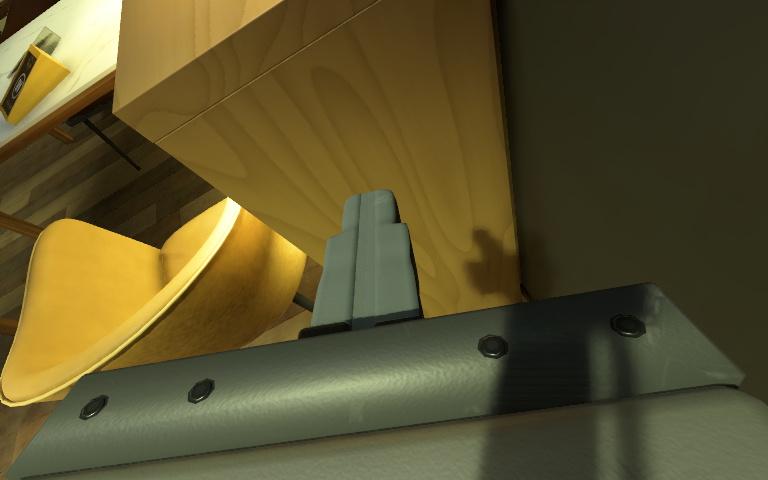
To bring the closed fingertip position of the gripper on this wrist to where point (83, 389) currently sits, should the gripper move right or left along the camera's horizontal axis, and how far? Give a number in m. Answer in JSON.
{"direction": "left", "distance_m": 0.053}

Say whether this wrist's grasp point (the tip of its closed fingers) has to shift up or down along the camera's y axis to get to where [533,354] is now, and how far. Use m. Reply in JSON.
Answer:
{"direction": "down", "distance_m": 0.029}

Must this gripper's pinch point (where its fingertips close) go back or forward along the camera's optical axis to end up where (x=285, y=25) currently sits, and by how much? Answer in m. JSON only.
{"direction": "forward", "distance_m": 0.113}

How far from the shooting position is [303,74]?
298 millimetres

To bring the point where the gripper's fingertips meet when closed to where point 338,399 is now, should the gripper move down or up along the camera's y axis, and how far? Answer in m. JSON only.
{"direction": "down", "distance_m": 0.036}

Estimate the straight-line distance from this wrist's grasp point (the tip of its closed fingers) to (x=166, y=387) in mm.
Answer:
101

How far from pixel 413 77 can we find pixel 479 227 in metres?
0.334

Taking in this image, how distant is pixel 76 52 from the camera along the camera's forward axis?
107.4cm

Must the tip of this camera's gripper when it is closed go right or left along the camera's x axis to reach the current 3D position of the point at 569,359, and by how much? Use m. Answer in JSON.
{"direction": "right", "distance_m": 0.032}

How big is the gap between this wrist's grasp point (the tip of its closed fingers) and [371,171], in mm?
272

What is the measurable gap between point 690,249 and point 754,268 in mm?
45

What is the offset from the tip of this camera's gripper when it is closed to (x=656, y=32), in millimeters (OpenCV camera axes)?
(144, -95, 34)

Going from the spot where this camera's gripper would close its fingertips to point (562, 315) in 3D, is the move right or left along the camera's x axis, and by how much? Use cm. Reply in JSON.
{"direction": "right", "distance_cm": 3.4}

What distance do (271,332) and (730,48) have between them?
1.352 meters

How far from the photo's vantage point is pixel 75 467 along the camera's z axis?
0.184ft

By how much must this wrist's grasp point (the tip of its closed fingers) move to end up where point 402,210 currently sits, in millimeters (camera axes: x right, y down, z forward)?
(30, -29, 345)

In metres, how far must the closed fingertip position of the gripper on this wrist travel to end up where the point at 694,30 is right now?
0.170

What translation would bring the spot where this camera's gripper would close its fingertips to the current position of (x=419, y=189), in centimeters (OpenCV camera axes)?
(5.1, -5.4, 32.1)

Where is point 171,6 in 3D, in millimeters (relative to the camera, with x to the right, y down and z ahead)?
(-187, -205, 319)

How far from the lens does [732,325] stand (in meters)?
0.248
